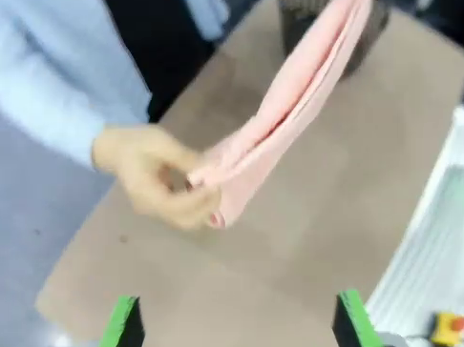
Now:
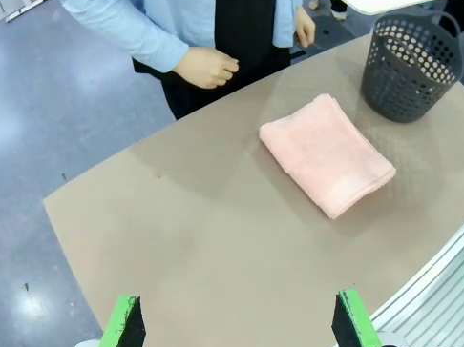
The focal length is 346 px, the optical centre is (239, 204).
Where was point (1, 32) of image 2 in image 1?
out of view
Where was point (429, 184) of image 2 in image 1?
[390, 136]
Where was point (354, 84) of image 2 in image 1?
[277, 58]
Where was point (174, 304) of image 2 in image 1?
out of view
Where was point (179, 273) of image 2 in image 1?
[186, 324]
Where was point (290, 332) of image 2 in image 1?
[306, 337]
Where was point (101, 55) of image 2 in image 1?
hidden
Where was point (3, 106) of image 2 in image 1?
out of view
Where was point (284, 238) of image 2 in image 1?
[267, 254]
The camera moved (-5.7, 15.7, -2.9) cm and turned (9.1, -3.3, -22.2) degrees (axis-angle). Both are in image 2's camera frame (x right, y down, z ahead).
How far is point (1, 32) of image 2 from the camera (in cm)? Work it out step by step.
In image 1: out of view, so can't triangulate
Estimated depth ≈ 220.6 cm
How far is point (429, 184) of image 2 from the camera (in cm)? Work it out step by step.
In image 1: (390, 136)
Lens distortion: too large to triangulate
Estimated depth ≈ 75.4 cm
